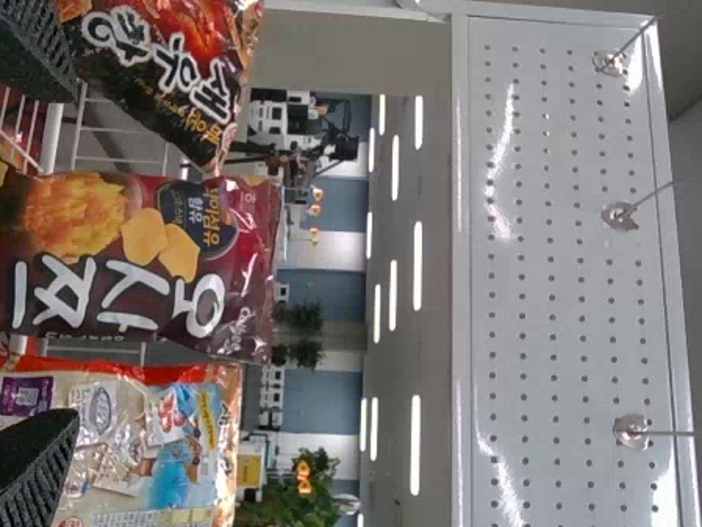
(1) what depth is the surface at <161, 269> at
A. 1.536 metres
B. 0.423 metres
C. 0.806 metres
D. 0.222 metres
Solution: B
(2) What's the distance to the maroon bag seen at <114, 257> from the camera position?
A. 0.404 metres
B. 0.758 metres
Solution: A
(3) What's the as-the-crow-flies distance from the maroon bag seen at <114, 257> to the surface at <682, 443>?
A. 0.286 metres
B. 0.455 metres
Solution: B
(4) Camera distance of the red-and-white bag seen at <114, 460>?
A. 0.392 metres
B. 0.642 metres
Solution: A
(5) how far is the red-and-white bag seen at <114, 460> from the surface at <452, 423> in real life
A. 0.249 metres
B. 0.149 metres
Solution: A
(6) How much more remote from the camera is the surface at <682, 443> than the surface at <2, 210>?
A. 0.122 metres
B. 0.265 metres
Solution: A
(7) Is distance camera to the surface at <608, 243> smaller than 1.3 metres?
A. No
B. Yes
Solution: B
